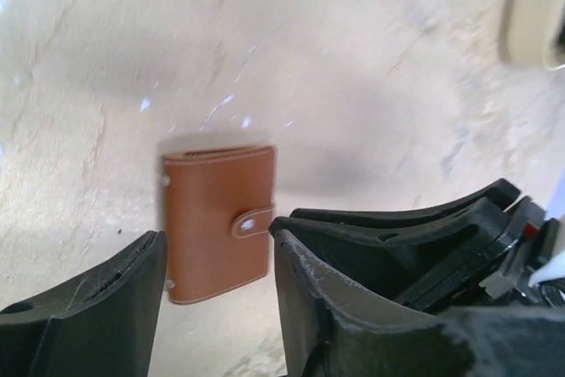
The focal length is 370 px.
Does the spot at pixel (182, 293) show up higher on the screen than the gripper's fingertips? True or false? False.
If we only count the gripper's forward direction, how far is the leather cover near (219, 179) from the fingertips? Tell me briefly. 7.3 centimetres more.
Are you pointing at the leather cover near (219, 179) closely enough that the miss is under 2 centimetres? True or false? false
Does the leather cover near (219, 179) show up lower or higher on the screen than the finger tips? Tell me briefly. In the image, the leather cover near (219, 179) appears higher than the finger tips.
